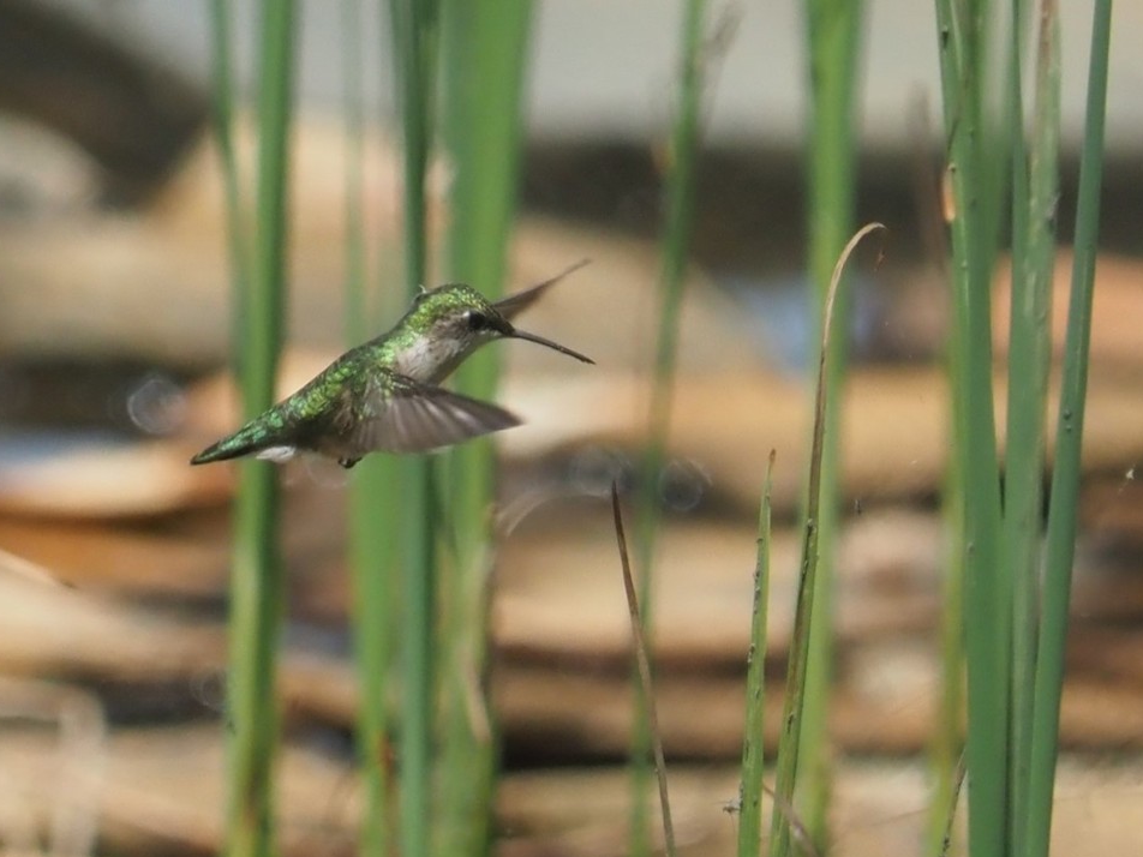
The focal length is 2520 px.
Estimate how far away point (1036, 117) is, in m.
0.430
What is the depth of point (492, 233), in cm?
53.1
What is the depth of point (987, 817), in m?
0.410
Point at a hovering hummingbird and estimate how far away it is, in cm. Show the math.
Pixel: (395, 384)
Endpoints: (190, 462), (582, 264)
Span in the image = sqrt((582 - 190)^2 + (462 - 264)^2) = 439 px
Actual span: about 9.3 cm
Distance from the camera = focal length * actual span / span in the image = 2520 * 9.3 / 439 = 53.4 cm
